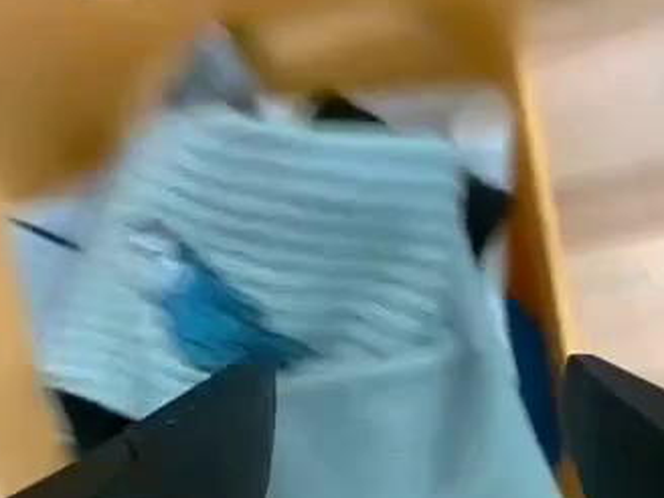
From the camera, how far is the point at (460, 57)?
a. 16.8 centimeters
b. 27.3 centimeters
a. 16.8 centimeters
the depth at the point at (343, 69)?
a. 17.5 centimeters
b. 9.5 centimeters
a. 17.5 centimeters
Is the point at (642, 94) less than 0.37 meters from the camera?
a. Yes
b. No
a. Yes
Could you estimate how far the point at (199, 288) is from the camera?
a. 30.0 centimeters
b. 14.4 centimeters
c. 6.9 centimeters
b. 14.4 centimeters
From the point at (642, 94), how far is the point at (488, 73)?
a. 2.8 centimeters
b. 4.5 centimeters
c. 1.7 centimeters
b. 4.5 centimeters
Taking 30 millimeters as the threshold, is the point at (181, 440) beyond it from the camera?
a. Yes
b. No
a. Yes
